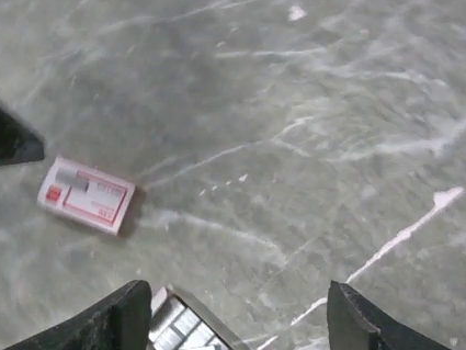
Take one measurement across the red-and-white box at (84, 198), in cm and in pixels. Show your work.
Actual span ~ 3.9 cm
Opposite edges: (76, 220), (95, 168)
Apparent span = sqrt((95 - 76)**2 + (220 - 168)**2) = 55 px
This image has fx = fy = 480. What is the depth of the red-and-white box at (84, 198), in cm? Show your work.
Distance from the camera = focal length * actual span / apparent span = 480 * 3.9 / 55 = 34.0 cm
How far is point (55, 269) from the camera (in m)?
0.34
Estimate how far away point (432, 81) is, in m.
0.33
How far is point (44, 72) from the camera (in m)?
0.38
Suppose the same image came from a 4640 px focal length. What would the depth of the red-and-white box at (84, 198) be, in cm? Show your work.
Distance from the camera = focal length * actual span / apparent span = 4640 * 3.9 / 55 = 329.0 cm
